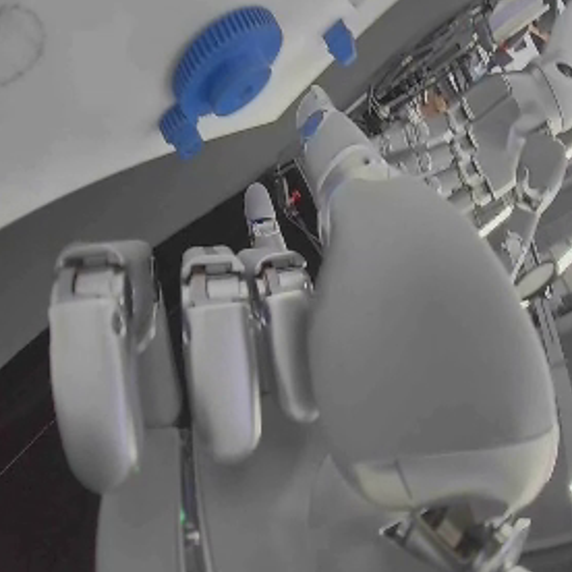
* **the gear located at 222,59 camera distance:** 0.105 meters
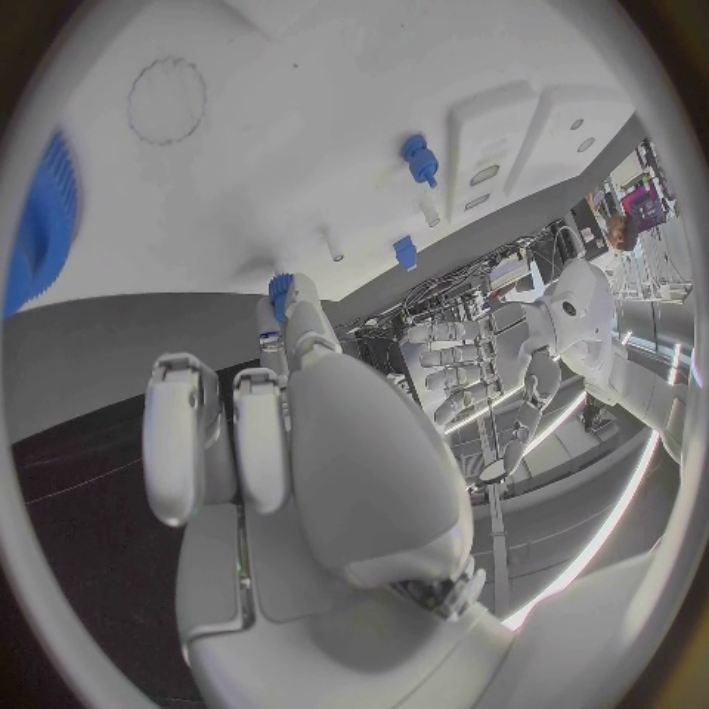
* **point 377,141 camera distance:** 0.069 meters
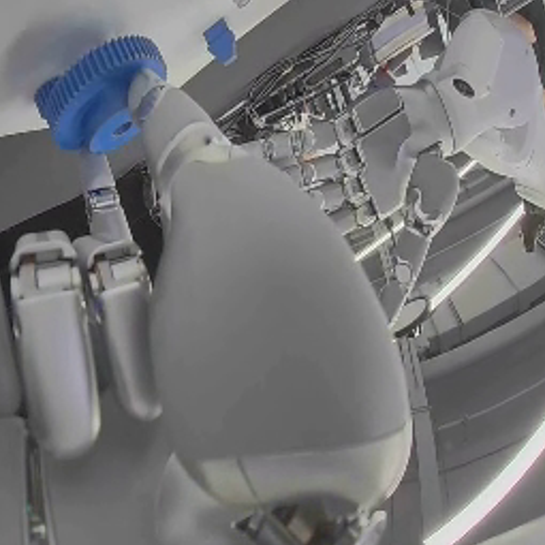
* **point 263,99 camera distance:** 0.592 meters
